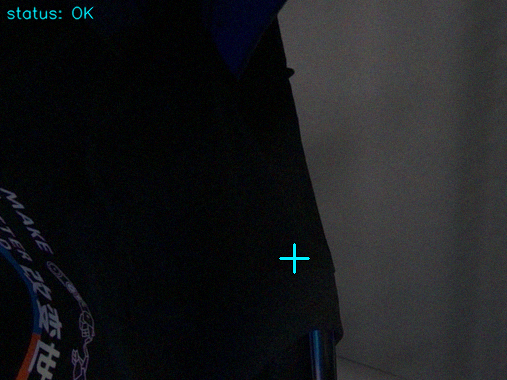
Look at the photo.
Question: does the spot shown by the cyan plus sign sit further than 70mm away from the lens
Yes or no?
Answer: yes

